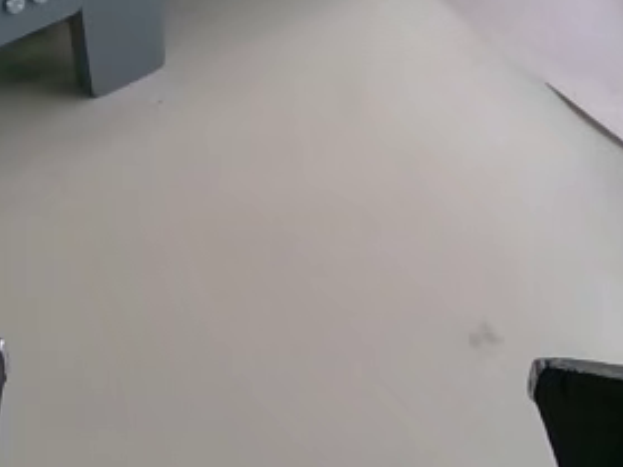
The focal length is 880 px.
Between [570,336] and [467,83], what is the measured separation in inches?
5.94

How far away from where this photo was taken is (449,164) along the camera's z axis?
1.184ft

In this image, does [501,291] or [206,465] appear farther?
[501,291]

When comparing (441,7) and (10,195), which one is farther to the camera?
(441,7)

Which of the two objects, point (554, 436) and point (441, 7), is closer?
point (554, 436)

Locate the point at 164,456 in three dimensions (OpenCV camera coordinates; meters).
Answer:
(-0.041, 0.062, 0.236)

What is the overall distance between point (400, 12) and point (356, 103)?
8.5 centimetres

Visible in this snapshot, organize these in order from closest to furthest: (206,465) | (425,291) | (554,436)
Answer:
(554,436) < (206,465) < (425,291)

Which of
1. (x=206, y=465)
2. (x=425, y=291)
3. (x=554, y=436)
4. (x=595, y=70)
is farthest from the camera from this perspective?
(x=595, y=70)

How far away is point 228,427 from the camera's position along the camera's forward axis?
0.248 metres

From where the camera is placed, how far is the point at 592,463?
9.4cm

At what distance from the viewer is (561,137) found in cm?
38.1

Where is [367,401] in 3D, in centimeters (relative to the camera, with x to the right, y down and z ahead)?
(1.7, 5.0, 26.3)

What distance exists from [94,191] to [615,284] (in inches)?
7.38

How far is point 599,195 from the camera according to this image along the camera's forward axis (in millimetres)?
353

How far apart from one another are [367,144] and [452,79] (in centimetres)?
6.6

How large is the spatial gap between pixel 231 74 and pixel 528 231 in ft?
0.478

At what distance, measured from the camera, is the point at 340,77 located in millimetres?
402

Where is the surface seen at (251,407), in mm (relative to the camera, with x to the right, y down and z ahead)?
(-18, 51, 255)

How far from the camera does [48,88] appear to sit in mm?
375

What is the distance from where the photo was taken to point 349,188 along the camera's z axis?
0.343 metres

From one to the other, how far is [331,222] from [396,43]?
0.442ft

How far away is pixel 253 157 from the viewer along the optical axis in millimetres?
352
